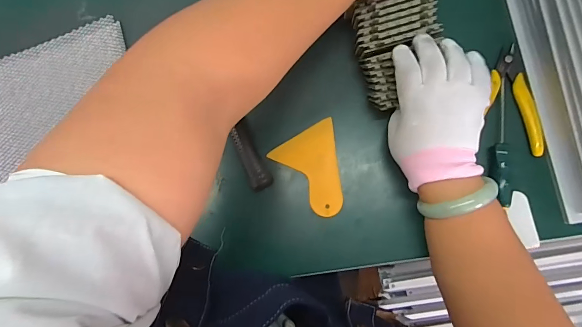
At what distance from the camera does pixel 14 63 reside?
1.502 feet

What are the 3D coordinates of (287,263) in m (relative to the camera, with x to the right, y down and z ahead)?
(-0.004, 0.112, 0.399)

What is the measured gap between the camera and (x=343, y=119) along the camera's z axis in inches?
16.60

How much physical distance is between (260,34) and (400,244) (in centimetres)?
26.6

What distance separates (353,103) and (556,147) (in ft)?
0.717

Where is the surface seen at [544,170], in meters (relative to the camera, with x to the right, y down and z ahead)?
(0.274, 0.007, 0.383)

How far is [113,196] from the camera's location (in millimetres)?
174

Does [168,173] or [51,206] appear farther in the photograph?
[168,173]

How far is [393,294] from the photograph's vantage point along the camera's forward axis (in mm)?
536

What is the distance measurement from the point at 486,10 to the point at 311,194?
290mm

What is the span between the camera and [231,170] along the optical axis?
425mm

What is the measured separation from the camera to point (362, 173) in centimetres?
40.8

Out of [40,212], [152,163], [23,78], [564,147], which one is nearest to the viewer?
[40,212]

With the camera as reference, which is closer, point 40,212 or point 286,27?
point 40,212

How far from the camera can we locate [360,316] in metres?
0.309

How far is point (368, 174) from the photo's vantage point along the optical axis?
40.7 centimetres

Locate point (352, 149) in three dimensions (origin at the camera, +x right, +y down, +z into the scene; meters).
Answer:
(0.072, -0.016, 0.416)

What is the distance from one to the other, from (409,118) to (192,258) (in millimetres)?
232

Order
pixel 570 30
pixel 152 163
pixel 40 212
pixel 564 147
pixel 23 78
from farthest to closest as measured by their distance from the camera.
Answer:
pixel 23 78 > pixel 564 147 > pixel 570 30 > pixel 152 163 > pixel 40 212

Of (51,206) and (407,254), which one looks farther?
(407,254)

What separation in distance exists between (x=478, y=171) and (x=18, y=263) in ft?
1.127

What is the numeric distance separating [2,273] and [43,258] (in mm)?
14

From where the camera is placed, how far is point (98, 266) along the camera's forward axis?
0.497 feet
